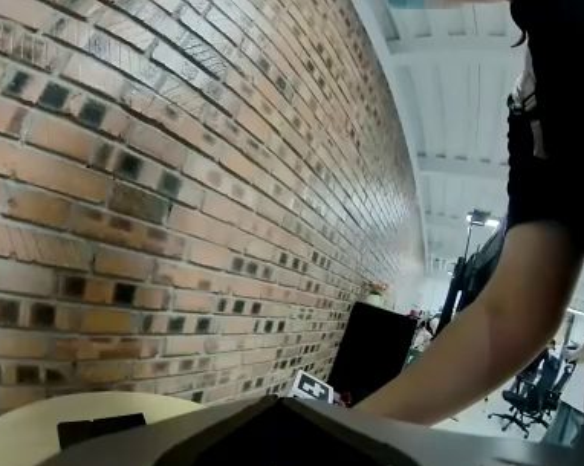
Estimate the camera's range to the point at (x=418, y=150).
The range from the camera to the point at (x=418, y=150) is 298.4 centimetres.
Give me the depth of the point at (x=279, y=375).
Looking through the camera, the point at (x=279, y=375) is about 88.3 centimetres away.
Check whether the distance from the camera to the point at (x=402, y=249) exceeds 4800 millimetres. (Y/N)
N
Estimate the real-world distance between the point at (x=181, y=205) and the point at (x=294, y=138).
Measured point to point, the point at (x=181, y=205) and the point at (x=294, y=138) are 46.1 centimetres apart.
